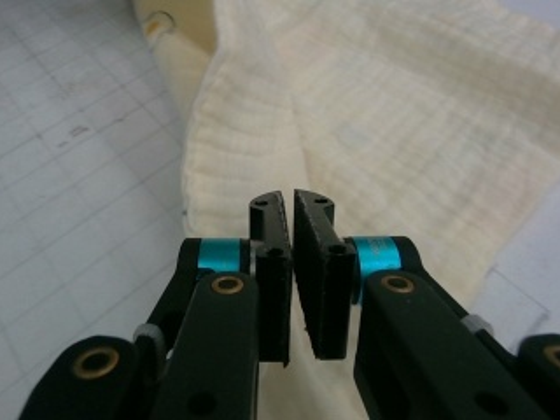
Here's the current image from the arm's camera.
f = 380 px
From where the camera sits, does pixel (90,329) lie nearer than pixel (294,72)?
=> Yep.
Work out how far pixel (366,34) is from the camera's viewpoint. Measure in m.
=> 0.20 metres.
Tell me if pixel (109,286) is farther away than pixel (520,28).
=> Nope.
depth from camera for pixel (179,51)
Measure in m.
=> 0.19 metres.
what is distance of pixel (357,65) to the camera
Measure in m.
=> 0.19 metres.
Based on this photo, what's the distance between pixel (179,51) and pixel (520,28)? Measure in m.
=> 0.17 metres.
